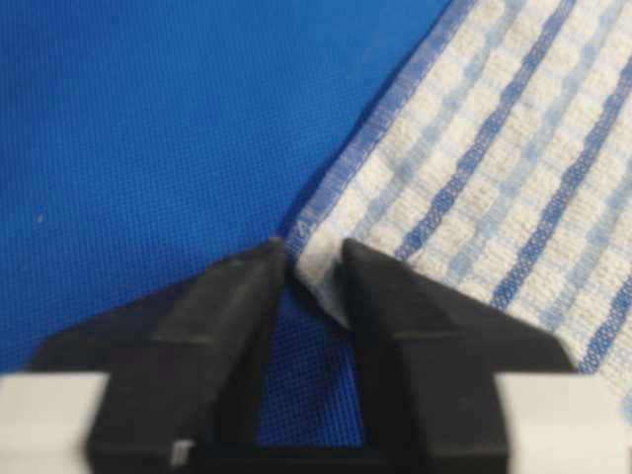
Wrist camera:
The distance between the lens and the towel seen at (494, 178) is 17.5cm.
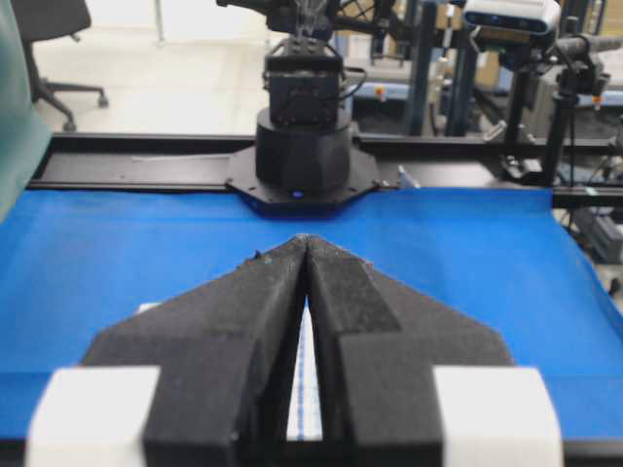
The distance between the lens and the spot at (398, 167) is 90.0cm.
